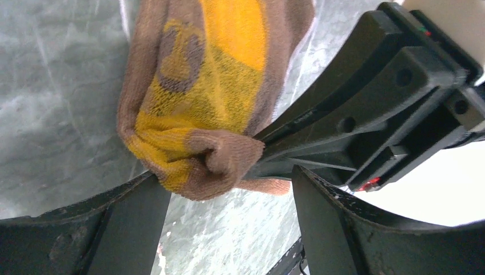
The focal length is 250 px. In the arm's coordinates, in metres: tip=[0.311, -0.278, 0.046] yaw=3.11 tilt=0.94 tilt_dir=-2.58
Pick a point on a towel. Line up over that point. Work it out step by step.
Towel: pixel (213, 47)
Spot straight below the gripper: (189, 147)
Gap right in the picture ≈ 0.007 m
Gap up in the picture ≈ 0.067 m
Picture right, in the arm's axes = (cos(yaw), sin(yaw)) = (cos(3.11), sin(3.11)) = (-1.000, 0.032)
Picture up, in the arm's axes = (-sin(yaw), cos(yaw)) = (-0.032, -1.000)
Move = gap right · picture right + gap up · picture up = 0.007 · (-1.000, 0.032) + 0.067 · (-0.032, -1.000) = (-0.009, -0.067) m
New position = tip + move = (0.311, -0.278) + (-0.009, -0.067) = (0.302, -0.345) m
Distance to move = √((-0.009)² + (-0.067)²) = 0.068 m
Lined up before moving (within 0.02 m)? 0.068 ≥ 0.02, so no
